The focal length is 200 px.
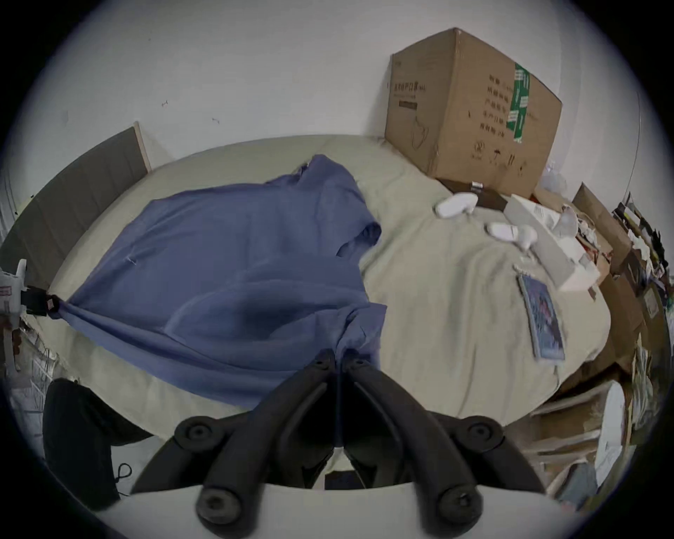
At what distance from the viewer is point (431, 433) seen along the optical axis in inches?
1.67

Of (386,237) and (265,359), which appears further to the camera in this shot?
(386,237)

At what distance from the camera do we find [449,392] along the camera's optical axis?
15.3cm

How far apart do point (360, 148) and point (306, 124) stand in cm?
41.4

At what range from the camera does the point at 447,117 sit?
0.388m

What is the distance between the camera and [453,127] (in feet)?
1.334

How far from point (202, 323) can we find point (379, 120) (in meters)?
1.164

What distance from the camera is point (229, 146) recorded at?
0.842 meters

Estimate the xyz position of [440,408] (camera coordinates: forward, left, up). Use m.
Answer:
(0.144, -0.099, -0.132)

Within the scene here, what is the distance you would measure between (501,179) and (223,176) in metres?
0.929

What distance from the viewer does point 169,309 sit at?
19.6cm

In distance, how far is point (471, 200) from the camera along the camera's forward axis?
14.27 inches

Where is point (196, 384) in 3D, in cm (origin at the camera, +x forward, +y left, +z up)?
(14.4, 13.9, -11.4)

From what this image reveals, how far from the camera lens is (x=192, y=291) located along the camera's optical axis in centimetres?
21.5

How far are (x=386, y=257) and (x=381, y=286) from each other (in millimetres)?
52

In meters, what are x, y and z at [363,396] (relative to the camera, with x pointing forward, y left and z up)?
(0.070, -0.011, -0.051)

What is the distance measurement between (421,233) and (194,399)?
39.6 cm

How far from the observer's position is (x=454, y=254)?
0.945ft

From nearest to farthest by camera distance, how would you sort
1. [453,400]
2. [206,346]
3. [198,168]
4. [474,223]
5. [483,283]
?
[453,400] → [206,346] → [483,283] → [474,223] → [198,168]

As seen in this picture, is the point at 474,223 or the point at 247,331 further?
the point at 474,223

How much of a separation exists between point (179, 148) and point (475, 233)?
4.892 ft

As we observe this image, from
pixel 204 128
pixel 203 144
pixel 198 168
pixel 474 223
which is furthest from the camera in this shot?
pixel 203 144

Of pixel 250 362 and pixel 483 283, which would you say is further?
pixel 483 283
